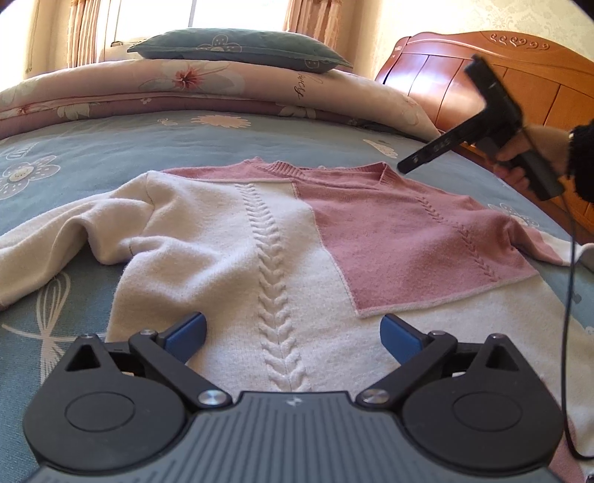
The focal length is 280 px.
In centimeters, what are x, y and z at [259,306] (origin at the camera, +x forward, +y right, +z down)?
(16.4, -2.1, 3.3)

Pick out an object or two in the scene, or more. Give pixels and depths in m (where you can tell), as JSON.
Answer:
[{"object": "dark pillow", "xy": [237, 50], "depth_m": 0.677}, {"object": "black cable", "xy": [568, 316]}, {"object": "folded floral quilt", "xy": [208, 88], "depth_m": 0.664}, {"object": "wooden headboard", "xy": [520, 86]}, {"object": "blue floral bedsheet", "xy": [111, 156], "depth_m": 0.343}]

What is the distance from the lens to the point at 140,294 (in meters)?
0.130

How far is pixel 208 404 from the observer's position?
60 millimetres

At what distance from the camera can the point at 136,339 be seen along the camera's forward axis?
84 mm

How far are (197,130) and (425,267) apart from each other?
19.59 inches

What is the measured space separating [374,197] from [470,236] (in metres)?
0.129

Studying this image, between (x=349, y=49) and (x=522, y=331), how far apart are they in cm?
255.7

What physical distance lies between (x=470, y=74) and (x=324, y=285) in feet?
0.887

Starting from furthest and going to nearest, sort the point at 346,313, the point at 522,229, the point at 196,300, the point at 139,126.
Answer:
the point at 139,126
the point at 522,229
the point at 346,313
the point at 196,300

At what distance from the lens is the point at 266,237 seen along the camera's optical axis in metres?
0.216

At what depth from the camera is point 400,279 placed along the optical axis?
20.8cm

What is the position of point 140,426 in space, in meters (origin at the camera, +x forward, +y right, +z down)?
(0.047, -0.035, 0.040)

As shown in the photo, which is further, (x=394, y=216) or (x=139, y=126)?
(x=139, y=126)

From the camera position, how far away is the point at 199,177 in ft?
0.991

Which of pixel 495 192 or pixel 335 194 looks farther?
pixel 495 192

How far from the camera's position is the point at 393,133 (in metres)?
0.898

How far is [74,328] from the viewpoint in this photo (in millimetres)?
122
